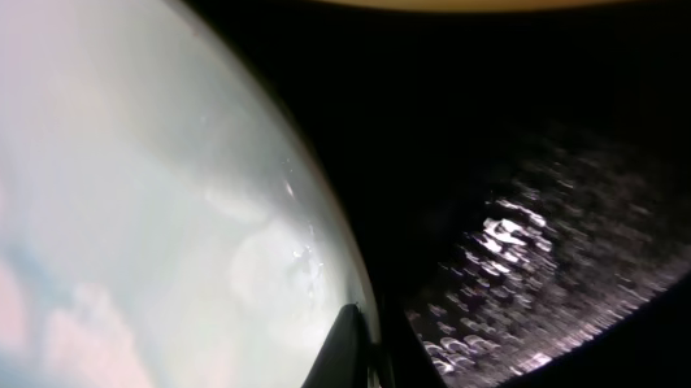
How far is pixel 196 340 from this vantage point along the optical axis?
0.128 metres

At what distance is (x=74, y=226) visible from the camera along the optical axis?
0.118m

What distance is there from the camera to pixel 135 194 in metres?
0.107

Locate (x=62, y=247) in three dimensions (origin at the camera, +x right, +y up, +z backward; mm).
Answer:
(-81, -15, -124)

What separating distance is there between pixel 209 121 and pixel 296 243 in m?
0.033

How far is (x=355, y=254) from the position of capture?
9.1 centimetres

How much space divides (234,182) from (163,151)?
0.060ft

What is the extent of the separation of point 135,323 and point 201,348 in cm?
2.3

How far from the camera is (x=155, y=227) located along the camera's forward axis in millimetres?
111

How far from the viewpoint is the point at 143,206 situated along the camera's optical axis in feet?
0.356

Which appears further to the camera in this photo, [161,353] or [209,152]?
[161,353]

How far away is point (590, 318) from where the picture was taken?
89 mm

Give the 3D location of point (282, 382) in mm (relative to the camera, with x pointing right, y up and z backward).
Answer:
(-18, -53, -121)

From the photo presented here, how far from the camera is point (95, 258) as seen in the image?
0.406 ft

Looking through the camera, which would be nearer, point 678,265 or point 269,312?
point 678,265

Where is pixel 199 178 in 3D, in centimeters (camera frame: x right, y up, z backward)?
(-3.4, 0.4, -9.9)

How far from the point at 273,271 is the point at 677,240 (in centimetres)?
8.6

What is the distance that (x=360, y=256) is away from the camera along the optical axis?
9.1 centimetres

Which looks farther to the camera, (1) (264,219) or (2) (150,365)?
(2) (150,365)

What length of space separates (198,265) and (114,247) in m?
0.026
